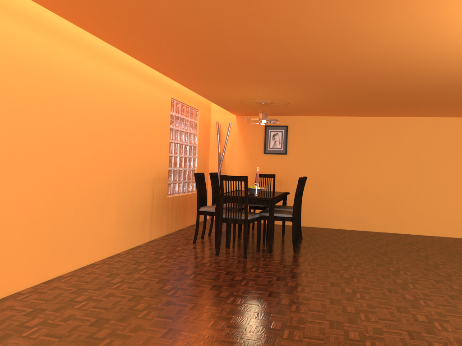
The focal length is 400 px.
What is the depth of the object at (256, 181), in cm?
446.9
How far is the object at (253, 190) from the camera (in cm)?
474.5
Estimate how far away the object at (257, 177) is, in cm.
501.5
